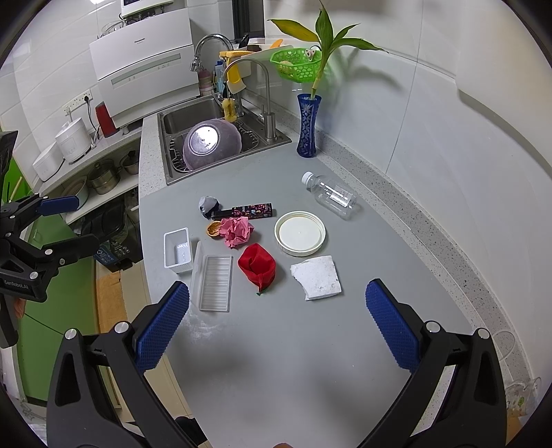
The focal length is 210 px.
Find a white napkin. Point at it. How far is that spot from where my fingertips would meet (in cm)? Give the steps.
Where the fingertips would meet: pixel (277, 282), depth ≈ 12.9 cm
White napkin: pixel (317, 276), depth ≈ 33.2 cm
Forward = object depth − fingertip depth = 33.2 − 12.9 = 20.3 cm
Right of the fingertips ≈ 6.6 cm
Down from the fingertips ≈ 4.8 cm
Distance = √(forward² + right² + down²) = √(20.3² + 6.6² + 4.8²) = 21.9 cm
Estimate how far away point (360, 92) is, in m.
0.378
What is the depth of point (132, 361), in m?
0.049
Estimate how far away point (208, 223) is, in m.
0.434
